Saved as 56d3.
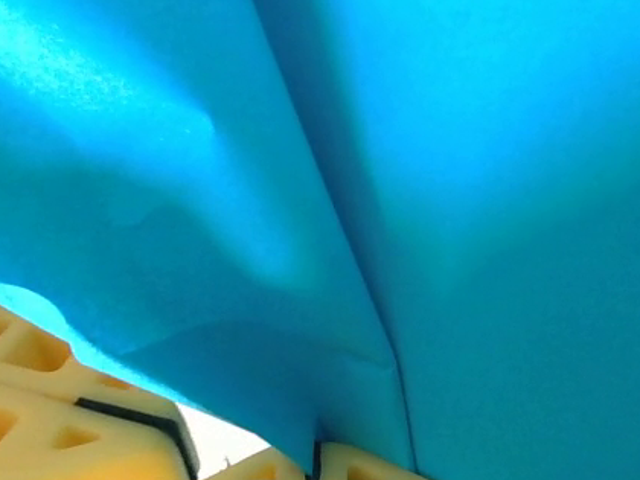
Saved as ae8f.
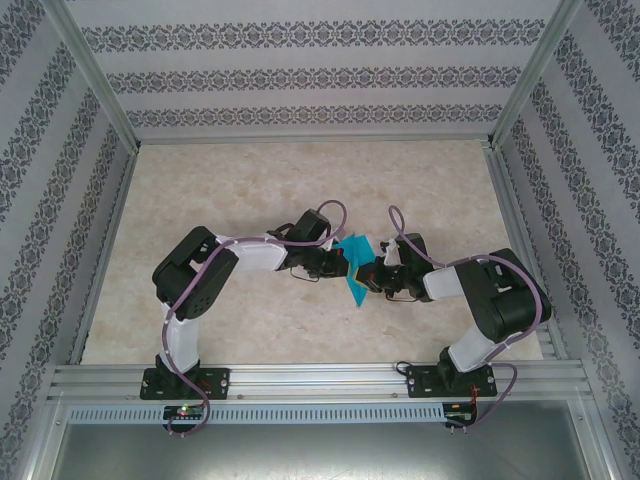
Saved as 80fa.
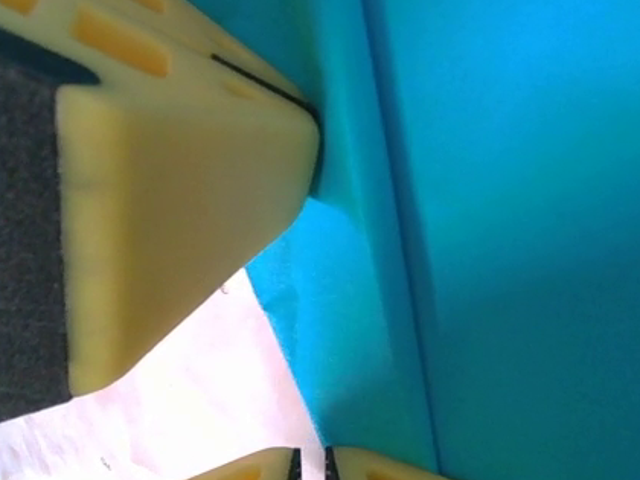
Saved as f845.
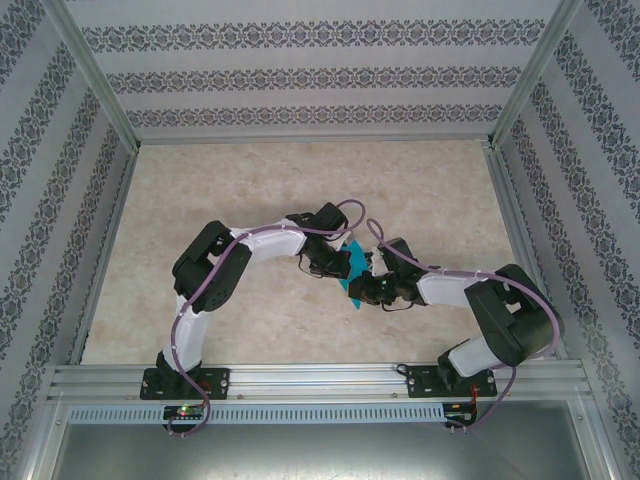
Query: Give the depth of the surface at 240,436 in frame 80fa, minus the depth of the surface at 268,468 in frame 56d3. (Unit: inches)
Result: 1.3 inches.
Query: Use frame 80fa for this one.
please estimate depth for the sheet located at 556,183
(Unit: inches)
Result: 2.4 inches.
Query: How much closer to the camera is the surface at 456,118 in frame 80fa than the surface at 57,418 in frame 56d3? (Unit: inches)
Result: 0.8 inches.
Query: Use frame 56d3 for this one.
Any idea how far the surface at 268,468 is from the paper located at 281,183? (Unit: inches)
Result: 1.6 inches.
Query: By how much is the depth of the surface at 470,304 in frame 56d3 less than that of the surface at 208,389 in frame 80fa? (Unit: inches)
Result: 2.1 inches.
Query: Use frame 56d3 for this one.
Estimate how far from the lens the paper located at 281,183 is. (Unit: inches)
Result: 2.7 inches.
